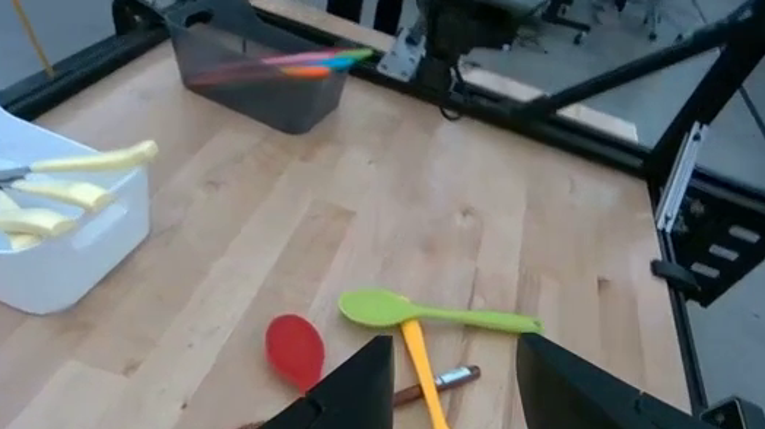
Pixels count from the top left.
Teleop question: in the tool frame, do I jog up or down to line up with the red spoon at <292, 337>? Down
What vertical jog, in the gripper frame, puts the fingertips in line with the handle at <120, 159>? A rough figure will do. 1 cm up
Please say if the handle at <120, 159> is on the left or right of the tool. Left
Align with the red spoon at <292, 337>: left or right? Left
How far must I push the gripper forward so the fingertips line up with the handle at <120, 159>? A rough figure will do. 27 cm
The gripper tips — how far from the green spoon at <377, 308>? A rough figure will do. 30 cm
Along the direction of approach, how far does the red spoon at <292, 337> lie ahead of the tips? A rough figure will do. 23 cm
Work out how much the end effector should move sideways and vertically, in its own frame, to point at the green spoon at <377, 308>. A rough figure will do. 4 cm left and 12 cm down
